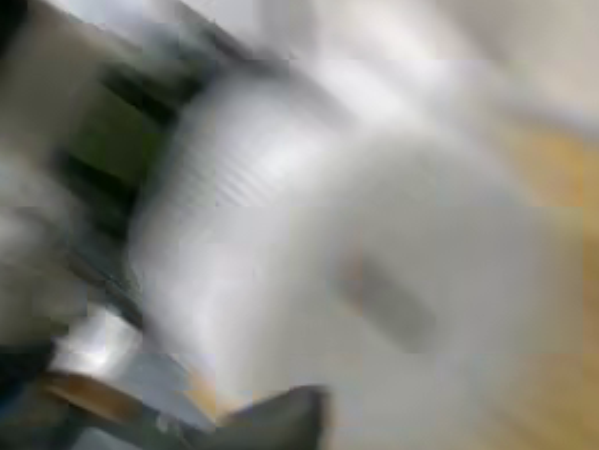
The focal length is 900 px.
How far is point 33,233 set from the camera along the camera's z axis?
1.122ft

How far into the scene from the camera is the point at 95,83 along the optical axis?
0.246 m

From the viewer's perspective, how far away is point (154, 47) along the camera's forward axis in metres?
0.252

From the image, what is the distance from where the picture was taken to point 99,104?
0.804 feet
